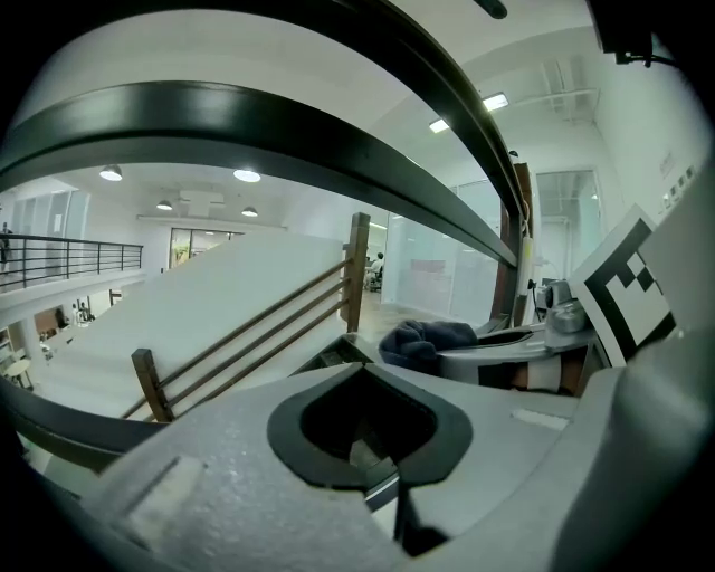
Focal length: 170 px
(1) What depth would a depth sensor at the camera report for the wooden stair railing at (257, 324)?
Solution: It's 1.3 m away.
(2) Tell me the distance from the viewpoint to the spot at (404, 273).
Solution: 3.5 m, roughly.
(3) I'm checking: the spot at (397, 240) further than 7 m from the camera? (yes/no)
Solution: No
(4) Let me know the depth of the spot at (356, 322).
Solution: I'd say 1.7 m.
